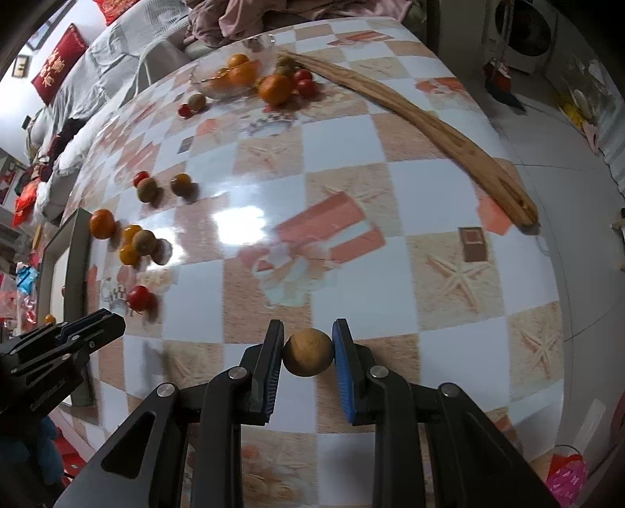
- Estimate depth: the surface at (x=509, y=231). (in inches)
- 5.1 inches
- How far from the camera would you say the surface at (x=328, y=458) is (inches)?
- 4.8 inches
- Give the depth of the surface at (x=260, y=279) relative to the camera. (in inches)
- 6.6 inches
